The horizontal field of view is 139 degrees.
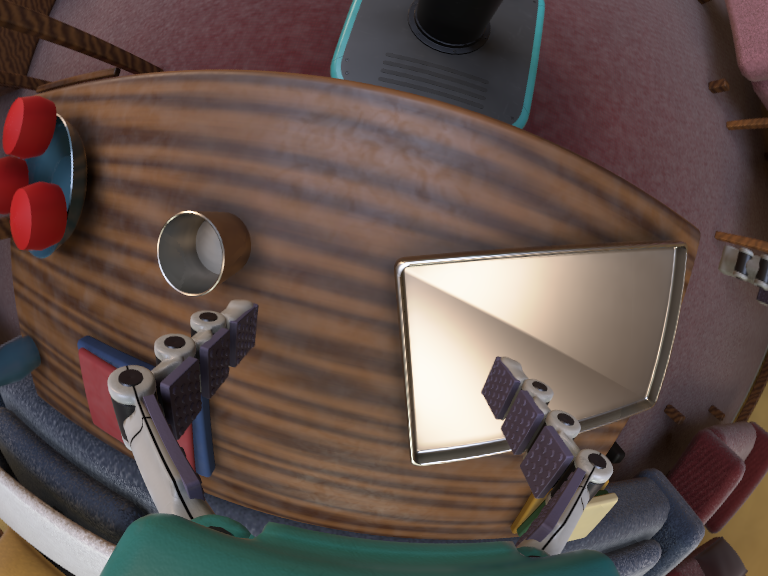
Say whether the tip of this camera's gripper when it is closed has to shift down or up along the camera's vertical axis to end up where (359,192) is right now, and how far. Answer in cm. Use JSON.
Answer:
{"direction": "up", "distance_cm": 15.1}

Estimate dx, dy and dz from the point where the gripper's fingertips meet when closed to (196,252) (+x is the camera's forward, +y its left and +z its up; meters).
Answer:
(0.245, 0.261, 0.081)

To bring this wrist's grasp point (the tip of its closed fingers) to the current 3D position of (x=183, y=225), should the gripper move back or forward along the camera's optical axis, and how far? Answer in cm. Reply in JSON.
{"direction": "forward", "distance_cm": 19.4}

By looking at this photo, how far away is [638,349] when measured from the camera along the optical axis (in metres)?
0.44

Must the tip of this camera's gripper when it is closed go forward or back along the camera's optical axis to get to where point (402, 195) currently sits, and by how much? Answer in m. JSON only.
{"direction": "forward", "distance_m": 0.240}

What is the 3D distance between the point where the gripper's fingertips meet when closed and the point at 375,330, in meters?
0.29

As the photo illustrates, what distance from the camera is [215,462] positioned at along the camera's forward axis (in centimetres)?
51.2

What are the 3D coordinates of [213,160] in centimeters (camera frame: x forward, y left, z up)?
(36.9, 23.5, 17.6)

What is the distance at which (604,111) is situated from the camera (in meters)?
0.79

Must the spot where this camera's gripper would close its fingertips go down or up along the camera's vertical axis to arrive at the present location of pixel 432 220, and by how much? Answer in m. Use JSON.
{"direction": "up", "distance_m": 0.117}

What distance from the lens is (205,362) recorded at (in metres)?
0.09

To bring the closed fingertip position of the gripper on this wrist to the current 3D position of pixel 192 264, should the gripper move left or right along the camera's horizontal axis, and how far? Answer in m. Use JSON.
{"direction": "left", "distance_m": 0.257}

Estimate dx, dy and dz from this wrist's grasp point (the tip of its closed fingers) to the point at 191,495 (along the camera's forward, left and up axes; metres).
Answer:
(-0.100, 0.036, -0.012)

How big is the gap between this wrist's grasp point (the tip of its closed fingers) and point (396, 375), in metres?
0.32

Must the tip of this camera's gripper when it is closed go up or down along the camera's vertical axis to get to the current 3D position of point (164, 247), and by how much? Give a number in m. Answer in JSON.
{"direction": "up", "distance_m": 0.080}

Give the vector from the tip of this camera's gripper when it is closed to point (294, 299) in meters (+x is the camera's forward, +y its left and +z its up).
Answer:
(0.275, 0.119, 0.015)

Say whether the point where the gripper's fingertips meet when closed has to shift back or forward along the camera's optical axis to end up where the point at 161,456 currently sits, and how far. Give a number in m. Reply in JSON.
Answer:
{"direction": "back", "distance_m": 0.097}

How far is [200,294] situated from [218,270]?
8.5 centimetres

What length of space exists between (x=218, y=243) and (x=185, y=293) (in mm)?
95

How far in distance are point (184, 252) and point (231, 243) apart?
0.318 feet
